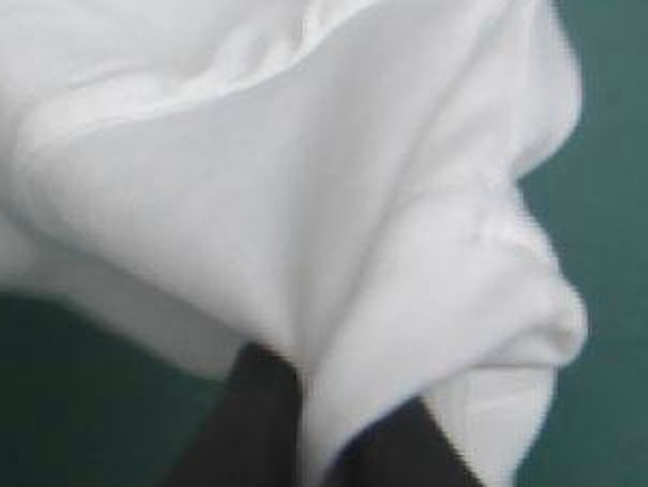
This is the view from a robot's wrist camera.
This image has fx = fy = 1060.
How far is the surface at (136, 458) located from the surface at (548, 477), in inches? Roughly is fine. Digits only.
4

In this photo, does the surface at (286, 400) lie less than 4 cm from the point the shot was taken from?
nope

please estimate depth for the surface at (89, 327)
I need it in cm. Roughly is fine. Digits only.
30

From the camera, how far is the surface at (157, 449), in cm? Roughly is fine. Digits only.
30

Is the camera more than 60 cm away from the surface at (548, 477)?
nope

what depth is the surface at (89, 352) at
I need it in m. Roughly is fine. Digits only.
0.30

